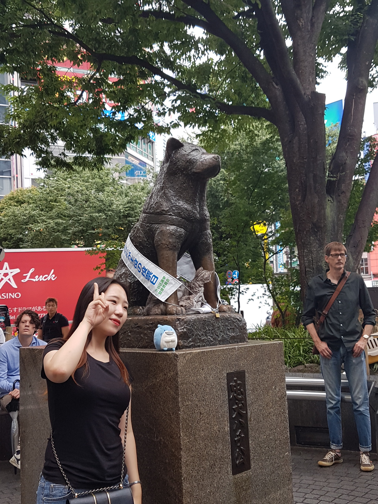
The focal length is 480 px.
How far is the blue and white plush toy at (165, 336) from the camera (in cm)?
290.4
